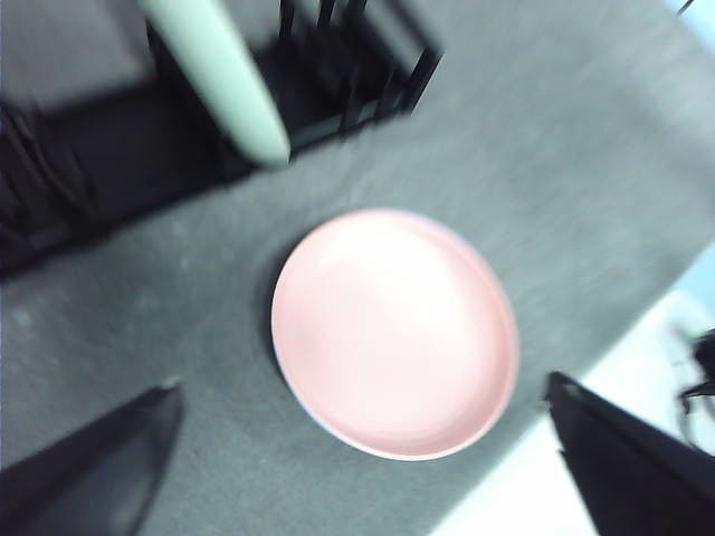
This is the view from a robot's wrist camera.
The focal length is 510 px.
Find the pink plate. Give the pixel, then the depth in centimeters. column 393, row 331, 42.2 cm
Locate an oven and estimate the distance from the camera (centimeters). No oven in view, so I can't say.
Where in the image do you see the rack, and how far from the camera (in centimeters)? column 113, row 155, 41.6 cm
